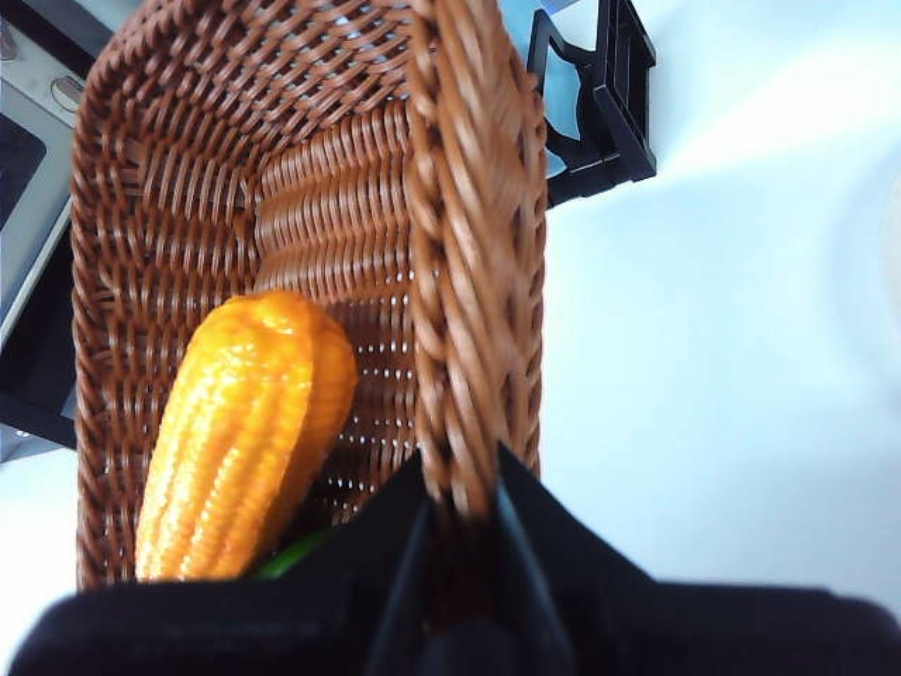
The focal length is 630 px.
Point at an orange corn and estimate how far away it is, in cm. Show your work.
Position in the image: (240, 423)
Endpoints: (163, 416), (317, 473)
Span in the image = sqrt((317 - 163)^2 + (473 - 416)^2) = 164 px
True span ≈ 4.8 cm
Depth = focal length * true span / span in the image = 630 * 4.8 / 164 = 18.4 cm
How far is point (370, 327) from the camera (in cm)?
20.9
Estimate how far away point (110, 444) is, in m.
0.224
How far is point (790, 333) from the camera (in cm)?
31.6
